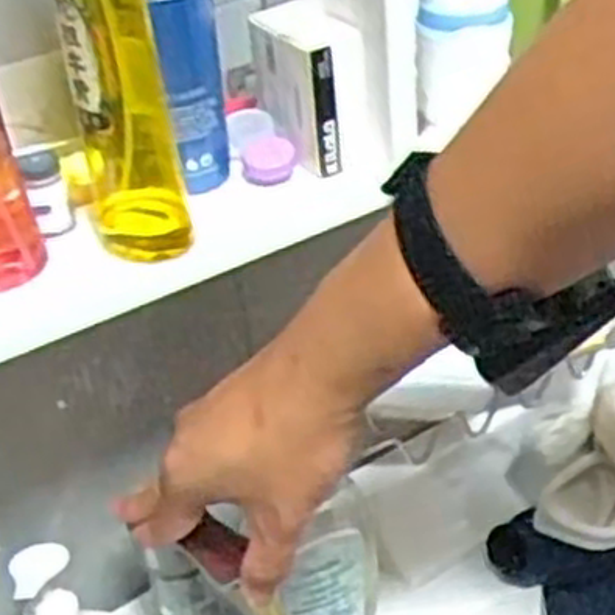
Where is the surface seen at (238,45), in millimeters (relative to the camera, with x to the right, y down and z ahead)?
(-36, -138, 593)

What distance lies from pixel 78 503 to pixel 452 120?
12.59 inches

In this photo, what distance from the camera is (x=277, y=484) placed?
1.605 ft

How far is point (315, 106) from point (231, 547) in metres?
0.227

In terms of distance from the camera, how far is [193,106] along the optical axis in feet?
1.686

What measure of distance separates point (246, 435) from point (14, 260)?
5.04 inches

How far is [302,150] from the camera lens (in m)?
0.541

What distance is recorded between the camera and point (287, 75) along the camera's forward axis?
1.705 ft

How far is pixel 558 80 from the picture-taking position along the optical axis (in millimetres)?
360

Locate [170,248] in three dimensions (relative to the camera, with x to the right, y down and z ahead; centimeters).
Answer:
(-6.0, -2.6, 49.1)

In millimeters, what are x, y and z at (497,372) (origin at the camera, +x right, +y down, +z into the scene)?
(83, 28, 474)

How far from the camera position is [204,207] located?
0.545 m

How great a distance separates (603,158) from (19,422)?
15.69 inches

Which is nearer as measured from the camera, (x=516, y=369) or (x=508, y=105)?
(x=508, y=105)

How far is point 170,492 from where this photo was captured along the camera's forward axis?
51.9 centimetres

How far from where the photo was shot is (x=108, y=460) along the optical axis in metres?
0.667

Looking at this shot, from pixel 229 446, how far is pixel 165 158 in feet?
0.444

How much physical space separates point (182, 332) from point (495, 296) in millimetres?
266

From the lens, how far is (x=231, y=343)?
25.89 inches
